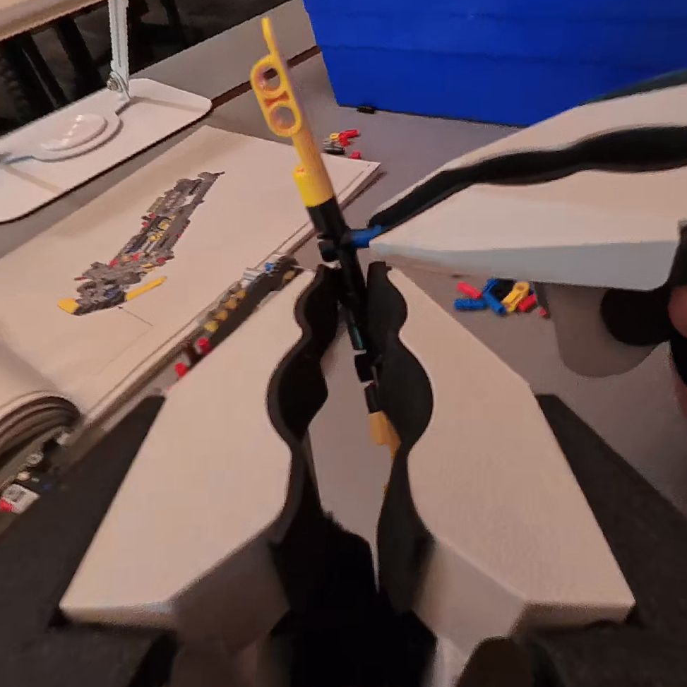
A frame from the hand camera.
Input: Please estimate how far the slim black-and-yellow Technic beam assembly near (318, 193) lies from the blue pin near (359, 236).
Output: roughly 15 mm
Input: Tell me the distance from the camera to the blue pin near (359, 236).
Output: 138 mm.
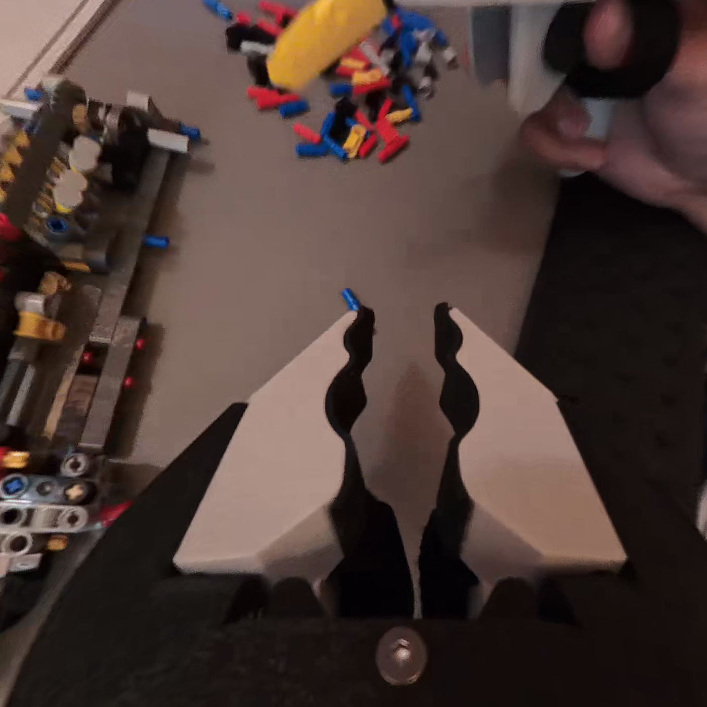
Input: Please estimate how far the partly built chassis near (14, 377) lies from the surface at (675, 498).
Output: roughly 268 mm
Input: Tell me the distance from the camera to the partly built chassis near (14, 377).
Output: 169 mm.
